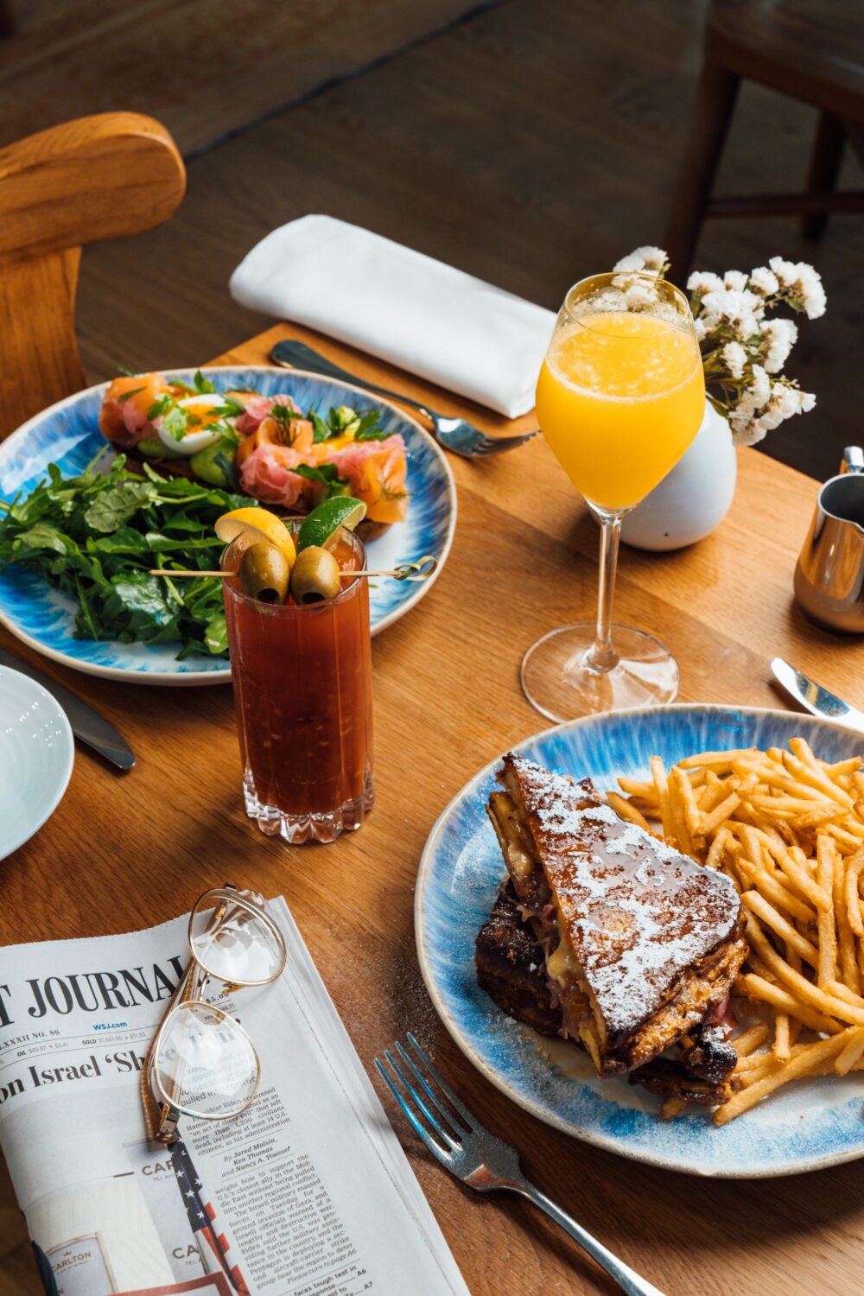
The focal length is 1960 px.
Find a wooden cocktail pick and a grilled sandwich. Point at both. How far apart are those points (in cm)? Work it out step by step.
Wooden cocktail pick: pixel (394, 574), depth ≈ 85.9 cm
Grilled sandwich: pixel (615, 923), depth ≈ 83.3 cm
Difference across the image ≈ 17.7 cm
Depth difference = 85.9 - 83.3 = 2.6 cm
Straight-line distance = sqrt(difference across the image^2 + depth difference^2) = sqrt(17.7^2 + 2.6^2) = 17.9 cm
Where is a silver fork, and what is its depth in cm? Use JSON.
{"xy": [441, 424], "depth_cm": 119.3}
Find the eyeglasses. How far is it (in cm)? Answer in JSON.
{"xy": [206, 1032], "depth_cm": 86.4}
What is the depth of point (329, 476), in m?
1.09
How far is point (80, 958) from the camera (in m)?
0.90
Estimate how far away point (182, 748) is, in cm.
100.2
